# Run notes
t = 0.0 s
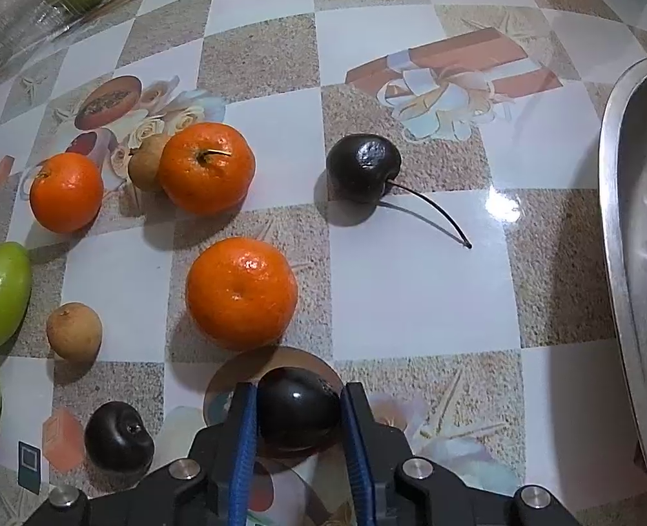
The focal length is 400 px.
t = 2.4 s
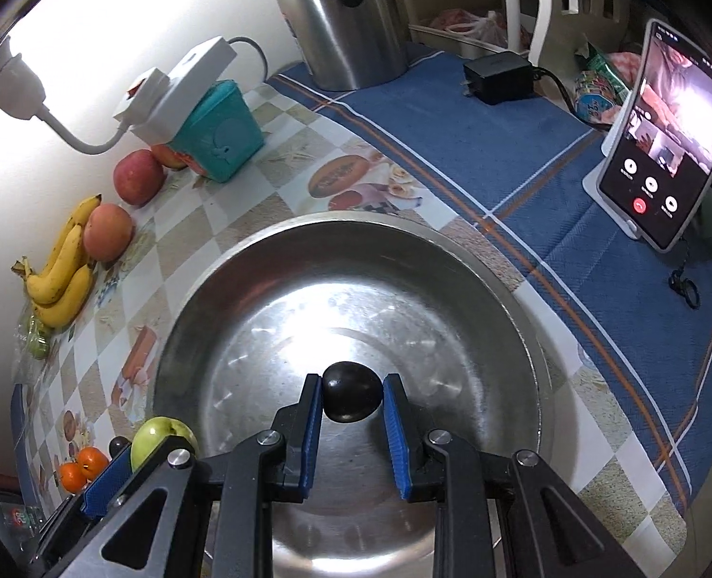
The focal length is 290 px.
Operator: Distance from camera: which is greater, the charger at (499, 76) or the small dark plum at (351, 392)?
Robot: the charger
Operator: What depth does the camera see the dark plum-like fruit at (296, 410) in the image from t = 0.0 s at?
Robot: 0.111 meters
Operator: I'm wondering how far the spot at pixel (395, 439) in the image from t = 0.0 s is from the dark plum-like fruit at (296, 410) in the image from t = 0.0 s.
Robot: 0.034 meters
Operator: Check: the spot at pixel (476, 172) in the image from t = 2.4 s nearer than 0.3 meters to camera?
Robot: yes
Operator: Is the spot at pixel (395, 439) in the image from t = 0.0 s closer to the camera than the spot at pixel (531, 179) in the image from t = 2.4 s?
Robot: yes
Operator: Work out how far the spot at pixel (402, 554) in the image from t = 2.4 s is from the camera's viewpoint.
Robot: 0.109 meters
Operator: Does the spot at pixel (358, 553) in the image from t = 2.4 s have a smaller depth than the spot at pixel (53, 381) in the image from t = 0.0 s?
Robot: yes
